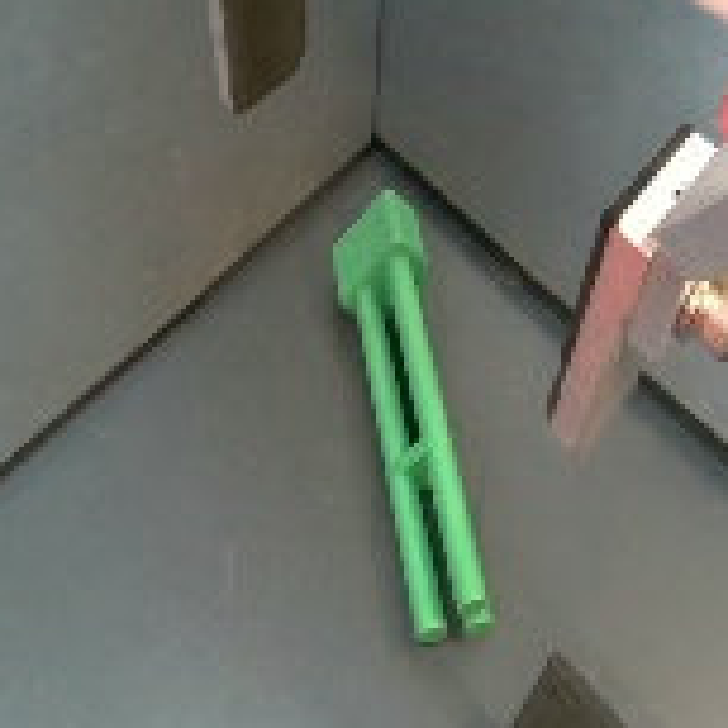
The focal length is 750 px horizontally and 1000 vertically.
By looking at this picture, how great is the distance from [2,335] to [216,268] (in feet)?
0.325

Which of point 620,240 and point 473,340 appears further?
point 473,340

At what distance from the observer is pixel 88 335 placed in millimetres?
333

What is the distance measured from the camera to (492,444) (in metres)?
0.331

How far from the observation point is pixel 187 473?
324 mm

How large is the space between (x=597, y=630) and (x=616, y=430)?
0.240 ft

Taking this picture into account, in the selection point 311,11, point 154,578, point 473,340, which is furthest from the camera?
point 311,11

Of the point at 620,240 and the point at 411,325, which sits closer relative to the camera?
the point at 620,240

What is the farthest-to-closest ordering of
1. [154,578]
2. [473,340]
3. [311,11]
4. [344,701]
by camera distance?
1. [311,11]
2. [473,340]
3. [154,578]
4. [344,701]

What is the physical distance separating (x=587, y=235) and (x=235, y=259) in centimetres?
16.9

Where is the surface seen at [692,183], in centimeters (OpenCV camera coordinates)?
(4.6, -1.9, 10.4)

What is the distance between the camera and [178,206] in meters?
0.352

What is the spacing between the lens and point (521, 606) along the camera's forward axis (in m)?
0.298

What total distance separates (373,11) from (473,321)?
0.142m

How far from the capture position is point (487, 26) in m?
0.376

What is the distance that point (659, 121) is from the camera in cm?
33.5

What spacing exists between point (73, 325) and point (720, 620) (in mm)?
287

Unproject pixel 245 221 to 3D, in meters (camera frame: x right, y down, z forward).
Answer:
(-0.059, -0.053, 0.370)

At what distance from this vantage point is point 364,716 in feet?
0.912

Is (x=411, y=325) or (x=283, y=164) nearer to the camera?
(x=411, y=325)

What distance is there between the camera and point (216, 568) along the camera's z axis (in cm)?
30.4

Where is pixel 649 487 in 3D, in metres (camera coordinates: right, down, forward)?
(0.123, 0.040, 0.322)

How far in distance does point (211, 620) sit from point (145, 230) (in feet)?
0.455
